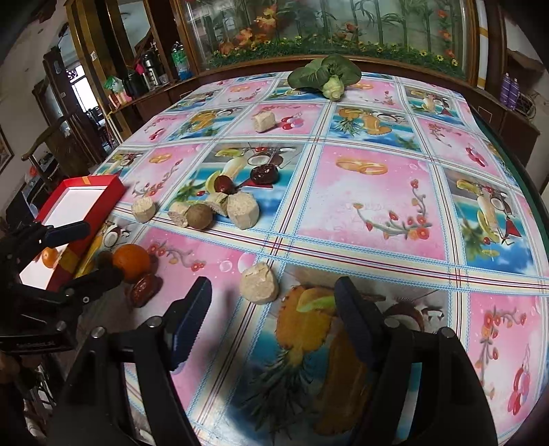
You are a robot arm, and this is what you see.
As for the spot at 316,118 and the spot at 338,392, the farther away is the spot at 316,118.
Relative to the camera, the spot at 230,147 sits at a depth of 26.0 cm.
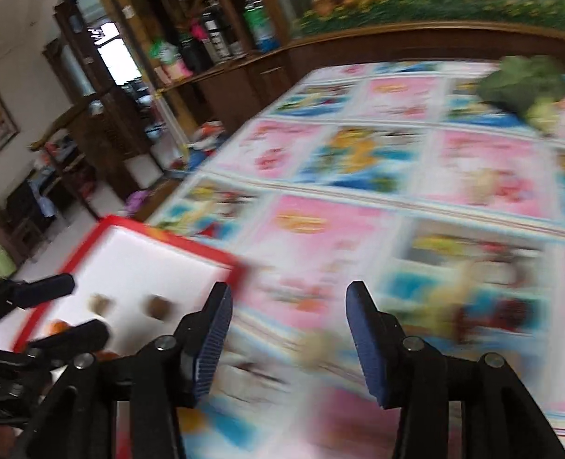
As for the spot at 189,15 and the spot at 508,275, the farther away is the spot at 189,15.
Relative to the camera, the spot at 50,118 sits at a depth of 330.8 cm.
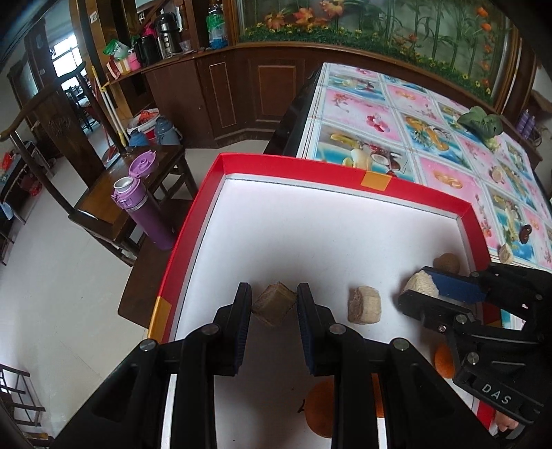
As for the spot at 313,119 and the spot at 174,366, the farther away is the spot at 313,119.
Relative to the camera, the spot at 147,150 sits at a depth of 70.6 cm.
